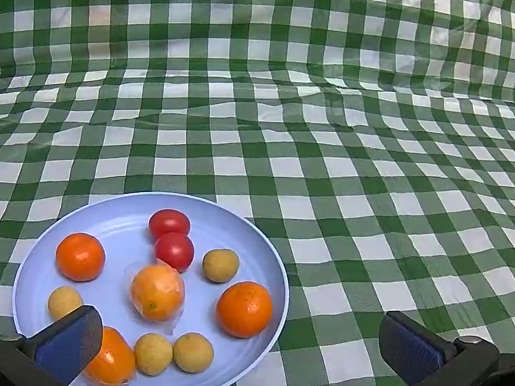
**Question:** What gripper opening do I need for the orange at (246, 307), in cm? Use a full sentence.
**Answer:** For the orange at (246, 307), the width is 3.9 centimetres.

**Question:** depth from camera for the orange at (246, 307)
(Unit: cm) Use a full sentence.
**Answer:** The distance between the lens and the orange at (246, 307) is 27.7 centimetres.

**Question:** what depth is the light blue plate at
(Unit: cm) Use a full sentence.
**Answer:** From the viewpoint of this photo, the light blue plate is 36.2 centimetres away.

